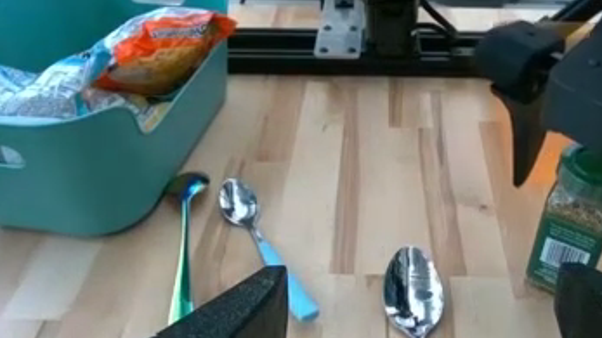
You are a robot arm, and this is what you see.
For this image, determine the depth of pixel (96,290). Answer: 413 mm
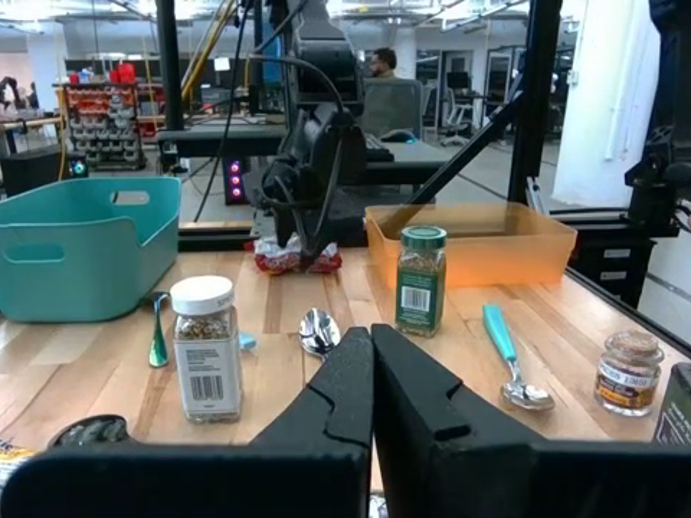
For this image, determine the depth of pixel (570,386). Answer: 406 mm
